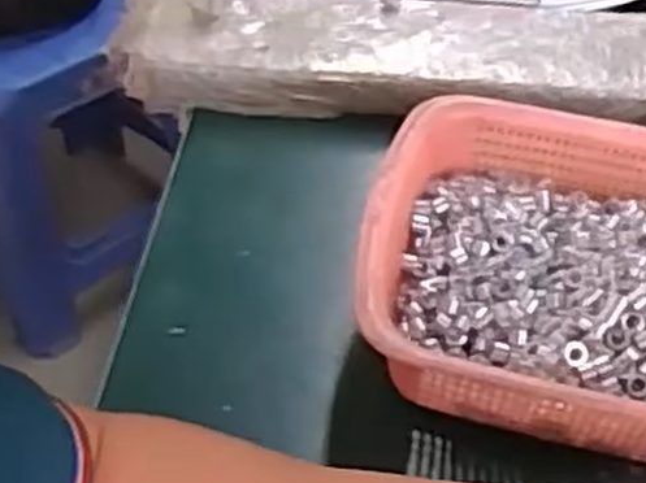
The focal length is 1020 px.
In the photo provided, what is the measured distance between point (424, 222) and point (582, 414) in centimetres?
16.0

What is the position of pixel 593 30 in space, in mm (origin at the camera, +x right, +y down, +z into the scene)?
(201, -157, 746)

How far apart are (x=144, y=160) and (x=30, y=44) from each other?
458mm

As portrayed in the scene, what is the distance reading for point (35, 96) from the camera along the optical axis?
47.94 inches

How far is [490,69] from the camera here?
70.8 cm

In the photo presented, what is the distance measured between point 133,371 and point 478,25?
0.36m

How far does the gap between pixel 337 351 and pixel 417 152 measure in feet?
0.42

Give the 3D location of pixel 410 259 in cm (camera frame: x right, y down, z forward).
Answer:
(5.1, 1.0, 59.1)

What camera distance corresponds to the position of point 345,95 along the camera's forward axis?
711mm

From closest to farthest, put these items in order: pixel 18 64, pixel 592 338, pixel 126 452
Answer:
1. pixel 126 452
2. pixel 592 338
3. pixel 18 64

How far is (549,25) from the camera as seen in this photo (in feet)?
2.46

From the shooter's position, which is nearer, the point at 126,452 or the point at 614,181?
the point at 126,452

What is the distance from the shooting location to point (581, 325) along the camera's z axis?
538mm

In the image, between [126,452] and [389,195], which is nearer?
[126,452]

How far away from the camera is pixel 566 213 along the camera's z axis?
610 millimetres

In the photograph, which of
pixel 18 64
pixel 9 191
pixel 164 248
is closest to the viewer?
pixel 164 248

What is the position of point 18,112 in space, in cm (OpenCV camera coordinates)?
(-35.3, -15.1, 122.0)

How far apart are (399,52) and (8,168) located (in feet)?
2.65

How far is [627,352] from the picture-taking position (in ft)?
1.74

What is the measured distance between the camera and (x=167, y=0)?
73.3 centimetres

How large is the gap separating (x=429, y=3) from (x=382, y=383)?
1.071ft

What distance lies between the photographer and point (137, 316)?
596mm

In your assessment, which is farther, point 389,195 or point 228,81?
point 228,81
